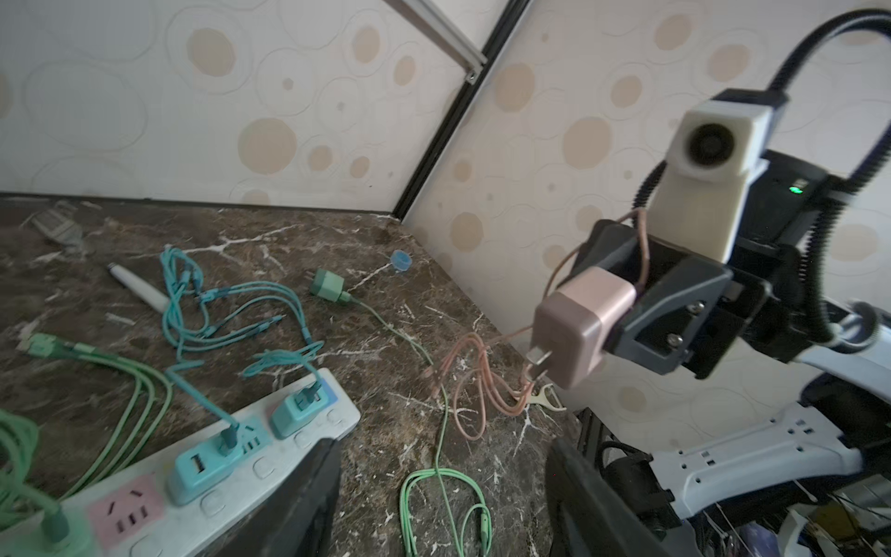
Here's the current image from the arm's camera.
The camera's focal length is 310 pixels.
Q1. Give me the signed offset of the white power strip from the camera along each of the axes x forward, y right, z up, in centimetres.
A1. 25.1, -18.0, -17.2

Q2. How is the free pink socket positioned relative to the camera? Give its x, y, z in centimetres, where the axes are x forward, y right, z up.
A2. 22.3, -22.6, -15.6

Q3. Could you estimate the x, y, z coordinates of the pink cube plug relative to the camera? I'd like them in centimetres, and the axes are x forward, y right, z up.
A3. 13.2, 5.7, -1.9

